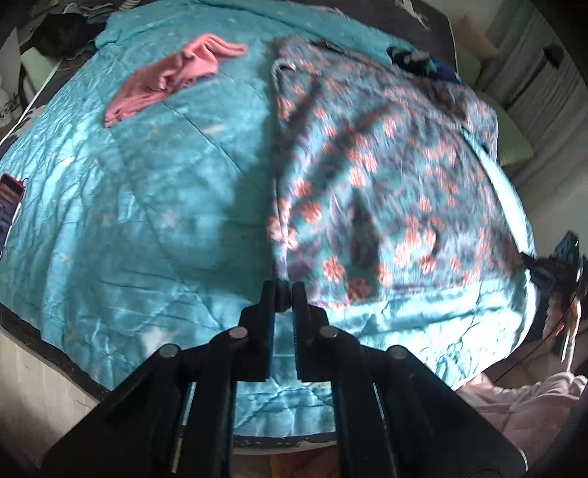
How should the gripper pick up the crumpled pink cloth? Pinch a raised fold and lift gently
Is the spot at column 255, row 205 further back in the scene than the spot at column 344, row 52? nope
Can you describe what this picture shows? A dark two-fingered gripper reaches over a bed with a turquoise cover, on which a floral garment is spread out and a pink cloth lies crumpled.
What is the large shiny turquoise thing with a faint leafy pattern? A bed cover
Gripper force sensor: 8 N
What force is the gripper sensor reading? The gripper force sensor reads 8 N.
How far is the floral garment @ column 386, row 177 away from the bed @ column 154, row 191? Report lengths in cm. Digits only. 21.1
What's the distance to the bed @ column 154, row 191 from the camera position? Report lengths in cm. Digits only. 17.5
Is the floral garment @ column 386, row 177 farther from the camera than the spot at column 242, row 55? nope
